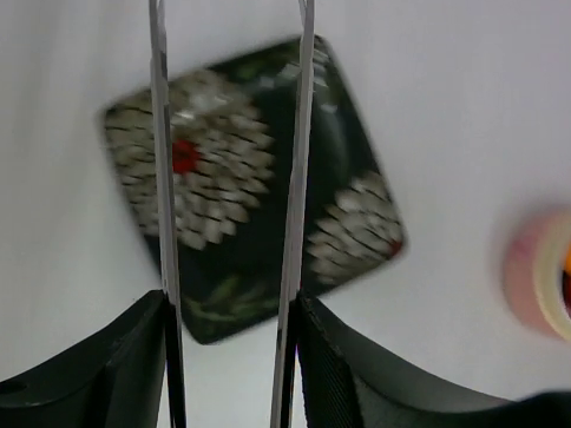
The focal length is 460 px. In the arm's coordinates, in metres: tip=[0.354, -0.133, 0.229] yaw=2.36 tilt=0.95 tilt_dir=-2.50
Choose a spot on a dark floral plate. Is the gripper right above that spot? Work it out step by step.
Dark floral plate: pixel (234, 106)
Going straight down, the gripper lands at: (179, 285)
Error right in the picture ~ 0.042 m
Error up in the picture ~ 0.138 m
Picture right, in the arm's axes = (cos(yaw), sin(yaw)) = (cos(2.36), sin(2.36)) = (-0.710, 0.704)
Picture up, in the arm's axes = (-sin(yaw), cos(yaw)) = (-0.704, -0.710)
Move = error right * picture right + error up * picture up = 0.042 * (-0.710, 0.704) + 0.138 * (-0.704, -0.710) = (-0.127, -0.068) m
Target = tip + move = (0.354, -0.133) + (-0.127, -0.068) = (0.227, -0.201) m
Distance to move = sqrt((-0.127)**2 + (-0.068)**2) = 0.144 m
Lined up (within 0.02 m)? 0.144 >= 0.02, so no
